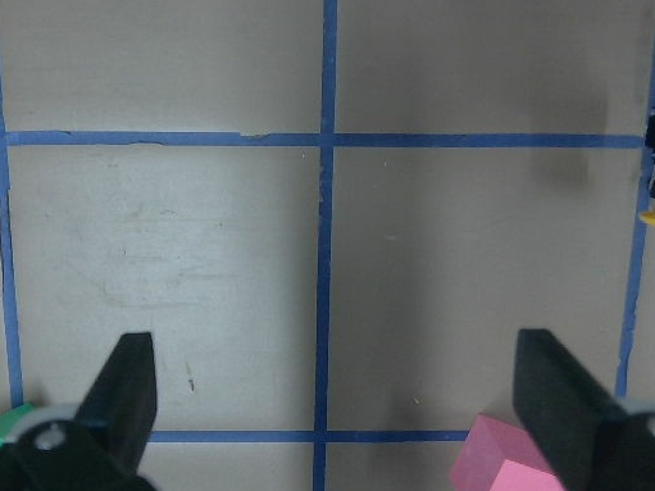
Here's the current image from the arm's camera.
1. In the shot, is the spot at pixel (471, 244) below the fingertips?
no
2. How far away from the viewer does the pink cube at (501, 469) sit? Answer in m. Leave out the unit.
0.42
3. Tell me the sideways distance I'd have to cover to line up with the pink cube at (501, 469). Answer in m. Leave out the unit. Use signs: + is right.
0.13
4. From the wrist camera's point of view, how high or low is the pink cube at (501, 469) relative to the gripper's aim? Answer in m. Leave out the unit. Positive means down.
0.20
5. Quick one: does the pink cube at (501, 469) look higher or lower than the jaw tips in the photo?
lower
